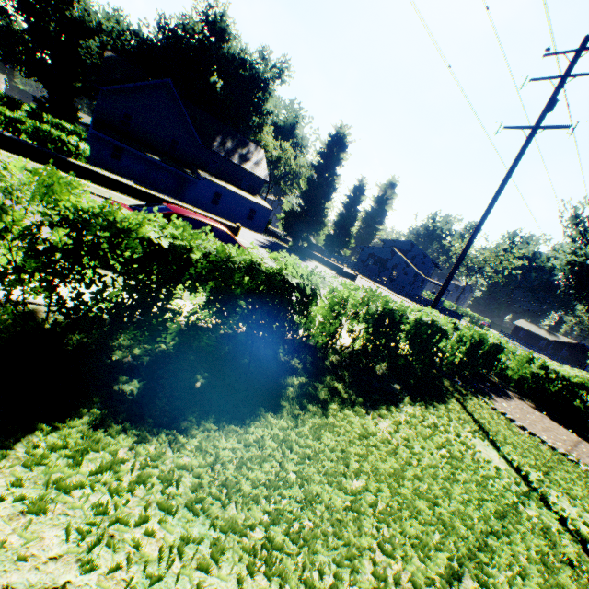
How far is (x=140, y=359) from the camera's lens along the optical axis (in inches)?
152

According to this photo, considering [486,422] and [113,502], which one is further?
[486,422]

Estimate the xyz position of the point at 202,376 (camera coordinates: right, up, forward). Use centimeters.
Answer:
(-128, -114, 407)

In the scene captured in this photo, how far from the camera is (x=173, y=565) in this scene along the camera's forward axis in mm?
2021

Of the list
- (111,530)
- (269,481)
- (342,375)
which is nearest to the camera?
(111,530)

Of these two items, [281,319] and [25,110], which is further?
[25,110]

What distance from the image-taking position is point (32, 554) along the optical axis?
178cm

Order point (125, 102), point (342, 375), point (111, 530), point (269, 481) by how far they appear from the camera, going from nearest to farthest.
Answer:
point (111, 530)
point (269, 481)
point (342, 375)
point (125, 102)

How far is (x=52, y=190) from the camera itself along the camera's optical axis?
286 cm

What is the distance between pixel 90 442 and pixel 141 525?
2.75 ft

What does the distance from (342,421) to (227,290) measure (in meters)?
2.67

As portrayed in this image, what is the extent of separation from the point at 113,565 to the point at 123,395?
1605 mm

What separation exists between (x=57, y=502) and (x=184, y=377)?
6.19 ft

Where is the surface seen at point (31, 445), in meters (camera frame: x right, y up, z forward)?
(-2.04, -1.18, 2.29)

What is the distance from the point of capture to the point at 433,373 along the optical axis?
9.76 meters

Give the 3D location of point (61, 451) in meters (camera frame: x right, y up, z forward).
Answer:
(-1.86, -1.25, 2.35)

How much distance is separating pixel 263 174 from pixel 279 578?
44776 mm

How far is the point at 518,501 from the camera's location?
15.4 ft

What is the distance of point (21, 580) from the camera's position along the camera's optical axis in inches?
65.4

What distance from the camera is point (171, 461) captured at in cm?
274

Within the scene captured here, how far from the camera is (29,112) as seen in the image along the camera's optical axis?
45.0 metres

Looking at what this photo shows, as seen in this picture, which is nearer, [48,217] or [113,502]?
[113,502]

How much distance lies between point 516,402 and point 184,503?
1324cm
